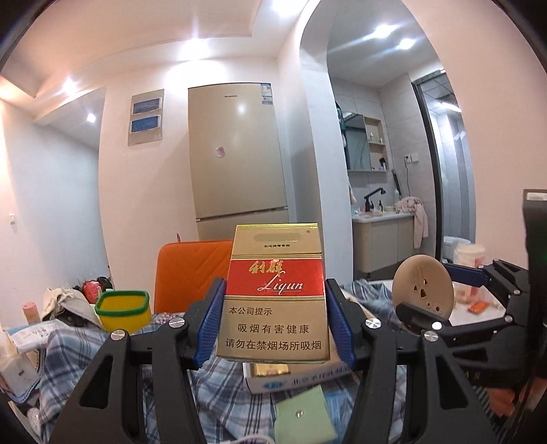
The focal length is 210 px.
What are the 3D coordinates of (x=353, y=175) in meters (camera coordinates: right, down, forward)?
(0.778, -0.502, 1.873)

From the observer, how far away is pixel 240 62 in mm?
1504

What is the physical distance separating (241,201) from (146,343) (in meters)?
1.094

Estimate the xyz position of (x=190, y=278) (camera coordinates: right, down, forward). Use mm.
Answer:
(-261, 160, 620)

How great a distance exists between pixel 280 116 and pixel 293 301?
1.869 meters

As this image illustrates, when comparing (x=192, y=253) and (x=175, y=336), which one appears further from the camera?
(x=192, y=253)

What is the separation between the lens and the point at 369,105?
188.1 cm

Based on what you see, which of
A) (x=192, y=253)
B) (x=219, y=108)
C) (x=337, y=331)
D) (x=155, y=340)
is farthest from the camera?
(x=219, y=108)

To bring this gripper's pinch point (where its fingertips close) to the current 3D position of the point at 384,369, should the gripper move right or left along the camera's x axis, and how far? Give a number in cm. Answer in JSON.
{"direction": "right", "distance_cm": 3.5}

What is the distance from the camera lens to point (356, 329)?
0.232ft

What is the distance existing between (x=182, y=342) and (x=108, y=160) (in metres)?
1.935

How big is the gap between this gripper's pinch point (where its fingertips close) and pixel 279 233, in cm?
3.2

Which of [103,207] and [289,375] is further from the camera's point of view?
[103,207]

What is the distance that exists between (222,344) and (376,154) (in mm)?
2288

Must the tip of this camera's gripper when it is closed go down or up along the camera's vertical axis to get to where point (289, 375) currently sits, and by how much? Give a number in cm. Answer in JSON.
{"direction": "down", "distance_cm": 16.7}

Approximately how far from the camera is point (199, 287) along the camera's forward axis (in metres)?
0.611

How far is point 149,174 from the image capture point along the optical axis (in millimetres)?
1430

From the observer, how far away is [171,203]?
58.96 inches

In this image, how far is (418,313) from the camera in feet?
0.409

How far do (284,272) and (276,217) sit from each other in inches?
42.58

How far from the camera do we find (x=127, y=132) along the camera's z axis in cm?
132.9

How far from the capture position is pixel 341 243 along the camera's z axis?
1403 mm

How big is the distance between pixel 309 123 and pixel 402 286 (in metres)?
1.388

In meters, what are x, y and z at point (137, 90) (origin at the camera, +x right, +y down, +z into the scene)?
(-1.219, -1.243, 1.293)

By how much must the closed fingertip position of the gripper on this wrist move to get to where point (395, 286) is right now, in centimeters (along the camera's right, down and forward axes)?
(11.3, 1.9, 3.3)

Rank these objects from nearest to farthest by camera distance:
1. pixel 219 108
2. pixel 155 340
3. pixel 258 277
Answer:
1. pixel 155 340
2. pixel 258 277
3. pixel 219 108

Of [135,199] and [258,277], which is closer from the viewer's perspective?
[258,277]
